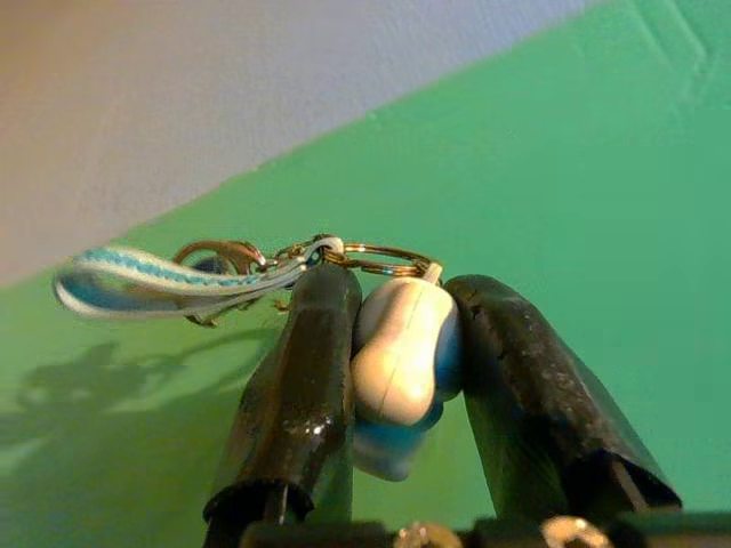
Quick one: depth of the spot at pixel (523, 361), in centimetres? 6.6 centimetres
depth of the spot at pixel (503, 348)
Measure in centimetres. 7.0 centimetres
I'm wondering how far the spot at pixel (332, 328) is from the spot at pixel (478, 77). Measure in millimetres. 110 millimetres
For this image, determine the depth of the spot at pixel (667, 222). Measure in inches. 4.0 inches
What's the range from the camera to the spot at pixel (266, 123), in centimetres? 19.7 centimetres
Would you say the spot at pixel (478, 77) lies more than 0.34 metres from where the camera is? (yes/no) no
